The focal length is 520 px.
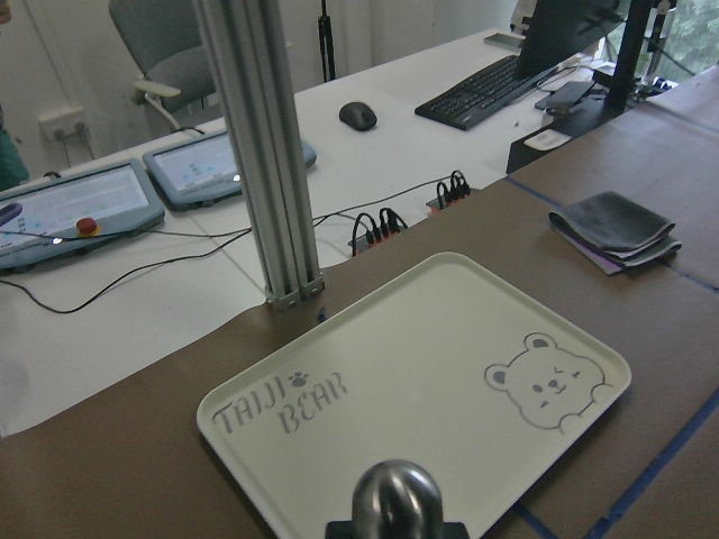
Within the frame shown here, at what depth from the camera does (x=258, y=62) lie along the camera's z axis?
42.7 cm

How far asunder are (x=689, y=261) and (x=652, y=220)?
6.7 cm

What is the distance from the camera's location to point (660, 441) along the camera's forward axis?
461 millimetres

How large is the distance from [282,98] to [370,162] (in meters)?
0.493

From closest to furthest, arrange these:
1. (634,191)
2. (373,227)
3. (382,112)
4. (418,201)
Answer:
(634,191), (373,227), (418,201), (382,112)

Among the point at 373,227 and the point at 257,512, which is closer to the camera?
the point at 257,512

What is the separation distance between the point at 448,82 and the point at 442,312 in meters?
0.700

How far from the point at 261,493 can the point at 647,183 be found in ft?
1.960

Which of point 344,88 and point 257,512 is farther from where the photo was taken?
point 344,88

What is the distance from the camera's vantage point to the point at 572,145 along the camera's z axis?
74.4cm

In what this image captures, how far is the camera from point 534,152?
2.847 feet

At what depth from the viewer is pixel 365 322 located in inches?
21.34

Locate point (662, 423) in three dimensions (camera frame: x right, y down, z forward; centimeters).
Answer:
(27.3, 13.7, 47.1)

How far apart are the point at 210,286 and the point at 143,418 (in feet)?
0.866

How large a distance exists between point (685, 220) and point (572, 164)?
0.157 meters

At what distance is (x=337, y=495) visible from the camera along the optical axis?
436 millimetres

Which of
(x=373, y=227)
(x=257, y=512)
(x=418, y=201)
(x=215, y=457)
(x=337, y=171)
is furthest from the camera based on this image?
(x=337, y=171)

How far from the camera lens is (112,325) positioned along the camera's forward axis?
26.62 inches

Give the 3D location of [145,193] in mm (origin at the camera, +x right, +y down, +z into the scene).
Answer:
(-353, -130, 859)

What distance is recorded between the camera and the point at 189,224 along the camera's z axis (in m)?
0.811

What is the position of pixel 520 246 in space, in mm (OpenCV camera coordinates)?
(188, -31, 613)

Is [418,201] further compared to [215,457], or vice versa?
[418,201]

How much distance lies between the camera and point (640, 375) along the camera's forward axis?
0.500 m
